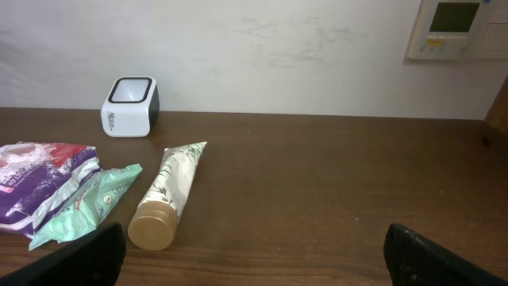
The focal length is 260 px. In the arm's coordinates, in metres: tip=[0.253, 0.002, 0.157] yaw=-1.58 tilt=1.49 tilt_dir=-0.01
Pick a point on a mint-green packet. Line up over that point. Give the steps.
Mint-green packet: at (80, 215)
Where the gripper would land: below the image
Offset right in the image ≈ -0.185 m
Offset up in the image ≈ 0.137 m
Image right, in the arm's axes = (cos(yaw), sin(yaw)) = (cos(-1.58), sin(-1.58)) = (-0.009, -1.000)
Image up, in the arm's axes = (-sin(yaw), cos(yaw)) = (1.000, -0.009)
Move = offset right × image right + offset up × image up = -0.185 × (-0.009, -1.000) + 0.137 × (1.000, -0.009) = (0.139, 0.184) m
Target = tip + move = (0.253, 0.002) + (0.139, 0.184) = (0.392, 0.186) m
Length of the move = √(0.139² + 0.184²) = 0.231 m
Lined up to begin with (within 0.02 m)? 0.231 ≥ 0.02, so no
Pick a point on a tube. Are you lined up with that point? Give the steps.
Tube: at (152, 226)
Where the gripper would land: below the image
Offset right in the image ≈ -0.102 m
Offset up in the image ≈ 0.126 m
Image right, in the arm's axes = (cos(yaw), sin(yaw)) = (cos(-1.58), sin(-1.58)) = (-0.009, -1.000)
Image up, in the arm's axes = (-sin(yaw), cos(yaw)) = (1.000, -0.009)
Move = offset right × image right + offset up × image up = -0.102 × (-0.009, -1.000) + 0.126 × (1.000, -0.009) = (0.127, 0.101) m
Target = tip + move = (0.253, 0.002) + (0.127, 0.101) = (0.380, 0.103) m
Length of the move = √(0.127² + 0.101²) = 0.162 m
Lined up (within 0.02 m)? 0.162 ≥ 0.02, so no
